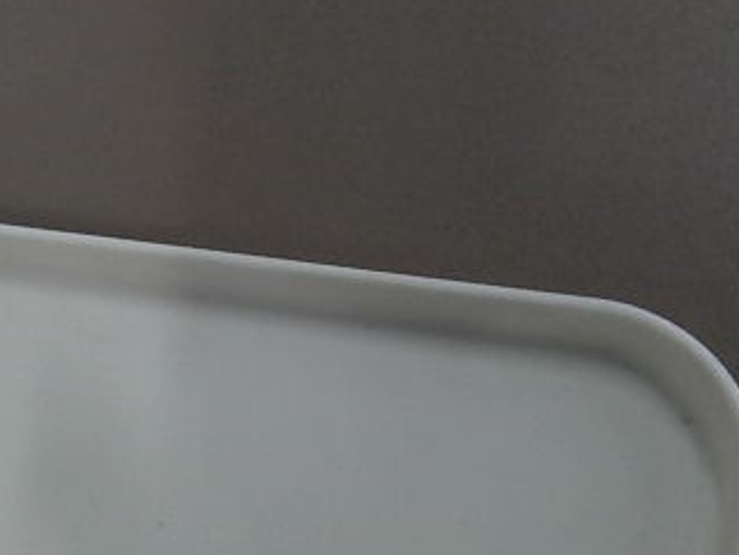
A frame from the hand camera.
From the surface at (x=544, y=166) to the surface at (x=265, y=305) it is seven centimetres.
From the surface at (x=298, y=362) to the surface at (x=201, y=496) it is four centimetres.
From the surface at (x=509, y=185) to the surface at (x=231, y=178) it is seven centimetres.
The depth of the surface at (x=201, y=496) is twenty-four centimetres.
